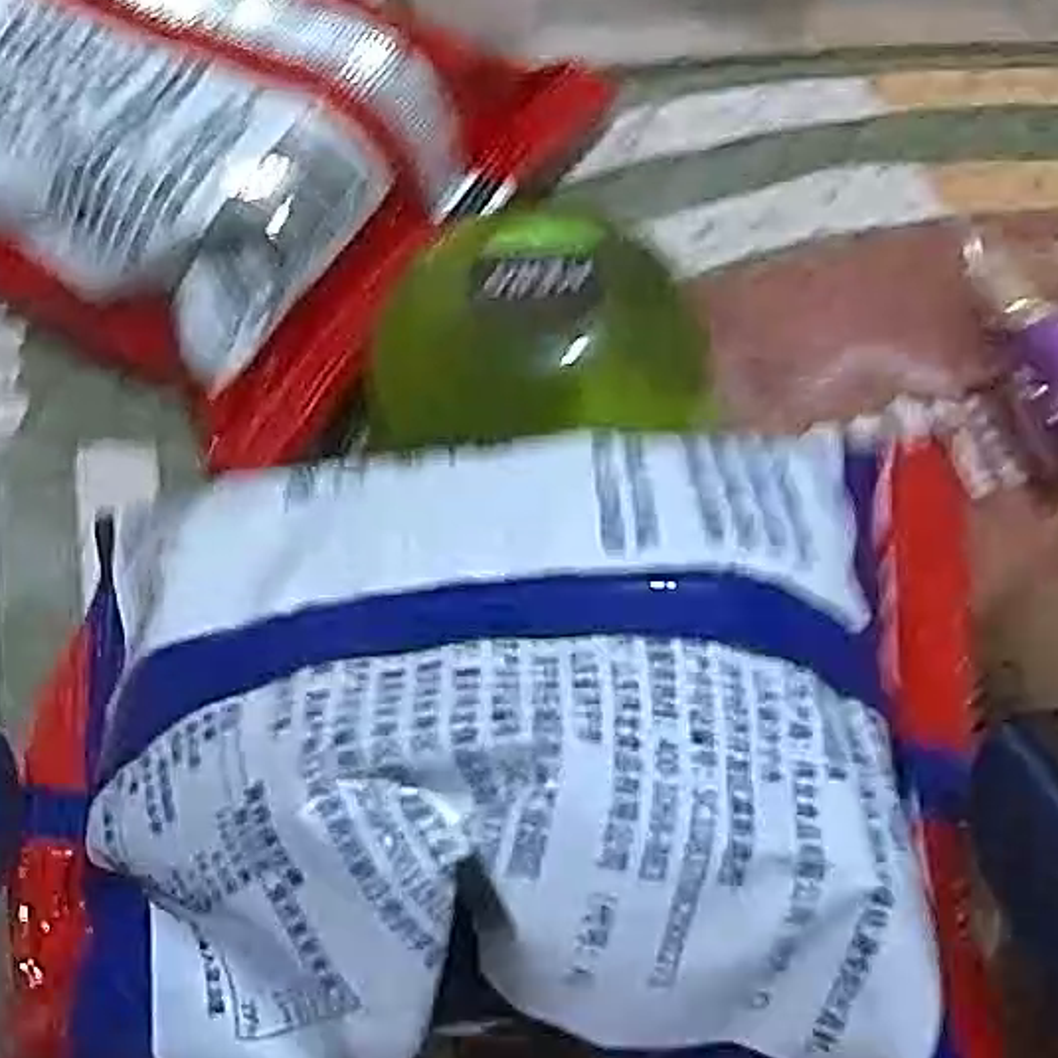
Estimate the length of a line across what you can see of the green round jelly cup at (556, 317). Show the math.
Physical size ≈ 4.0 cm
Endpoints: (373, 330), (701, 307)
Apparent size = sqrt((701 - 373)^2 + (330 - 307)^2) = 329 px
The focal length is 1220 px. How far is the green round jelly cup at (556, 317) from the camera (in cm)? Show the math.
Distance from the camera = focal length * physical size / apparent size = 1220 * 4.0 / 329 = 14.8 cm
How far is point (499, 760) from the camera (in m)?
0.091
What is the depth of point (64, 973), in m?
0.096
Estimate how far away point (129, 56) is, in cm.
17.2
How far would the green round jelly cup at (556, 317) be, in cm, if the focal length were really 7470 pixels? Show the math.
Distance from the camera = focal length * physical size / apparent size = 7470 * 4.0 / 329 = 90.8 cm
